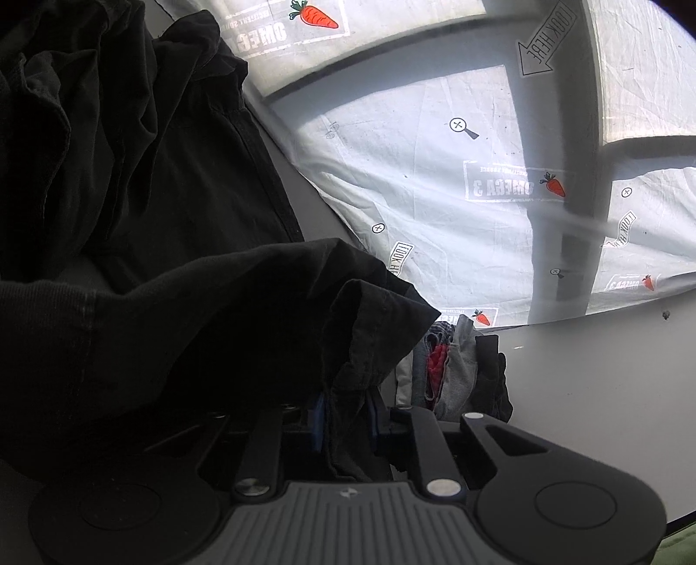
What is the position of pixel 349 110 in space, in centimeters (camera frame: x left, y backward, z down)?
(-0.4, -41.6, -31.0)

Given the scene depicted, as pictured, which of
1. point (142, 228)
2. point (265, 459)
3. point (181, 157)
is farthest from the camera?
point (181, 157)

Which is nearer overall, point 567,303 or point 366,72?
point 366,72

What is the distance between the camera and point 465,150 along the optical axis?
455 mm

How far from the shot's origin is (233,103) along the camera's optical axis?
0.955ft

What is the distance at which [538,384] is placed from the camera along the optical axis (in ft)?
2.693

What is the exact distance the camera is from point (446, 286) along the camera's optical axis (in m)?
0.822

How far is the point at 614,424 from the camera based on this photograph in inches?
25.34

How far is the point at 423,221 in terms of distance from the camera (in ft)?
2.035

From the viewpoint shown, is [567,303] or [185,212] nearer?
[185,212]

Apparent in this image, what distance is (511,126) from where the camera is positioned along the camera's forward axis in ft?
1.286

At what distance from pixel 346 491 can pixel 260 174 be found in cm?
38.1

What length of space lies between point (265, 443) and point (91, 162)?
0.162m

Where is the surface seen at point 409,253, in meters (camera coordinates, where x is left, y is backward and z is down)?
(-0.143, -0.730, -0.148)

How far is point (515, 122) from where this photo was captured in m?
0.384

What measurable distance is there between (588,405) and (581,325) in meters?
0.253

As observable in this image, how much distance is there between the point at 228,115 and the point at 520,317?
88.4cm

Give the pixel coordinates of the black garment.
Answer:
(182,330)
